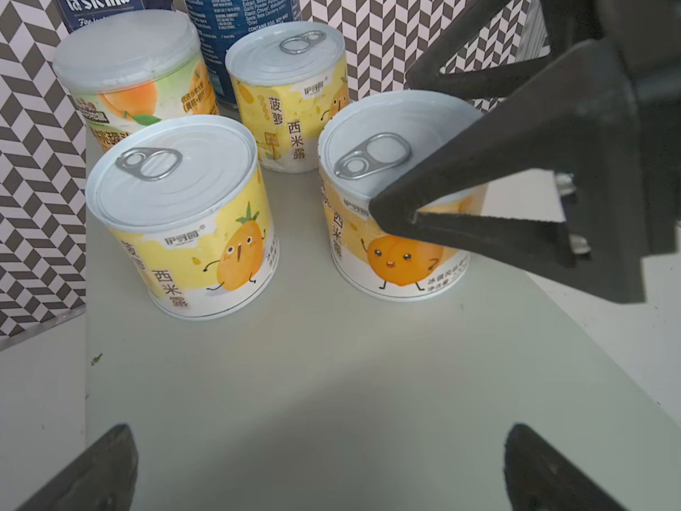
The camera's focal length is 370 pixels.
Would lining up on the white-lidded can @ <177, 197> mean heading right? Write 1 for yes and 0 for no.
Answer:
0
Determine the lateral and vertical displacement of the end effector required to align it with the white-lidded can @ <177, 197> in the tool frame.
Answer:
left: 5.4 cm, up: 3.1 cm
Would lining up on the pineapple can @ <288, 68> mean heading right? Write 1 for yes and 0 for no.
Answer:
0
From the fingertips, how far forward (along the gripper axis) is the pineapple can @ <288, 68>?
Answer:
approx. 17.2 cm
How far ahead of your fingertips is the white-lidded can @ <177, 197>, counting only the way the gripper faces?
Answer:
approx. 8.2 cm
